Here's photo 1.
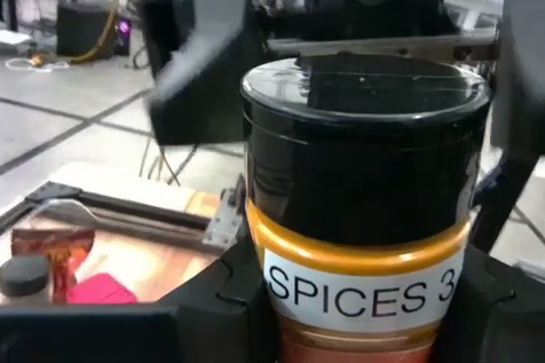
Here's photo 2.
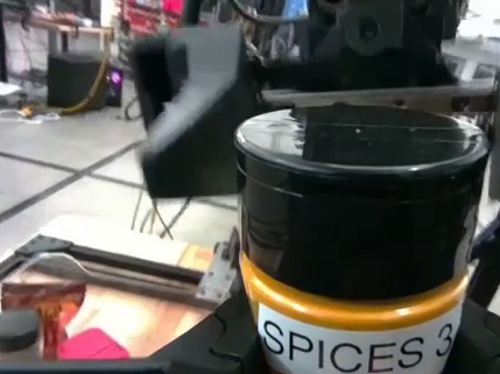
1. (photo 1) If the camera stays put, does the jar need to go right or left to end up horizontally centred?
left
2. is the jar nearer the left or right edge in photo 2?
right
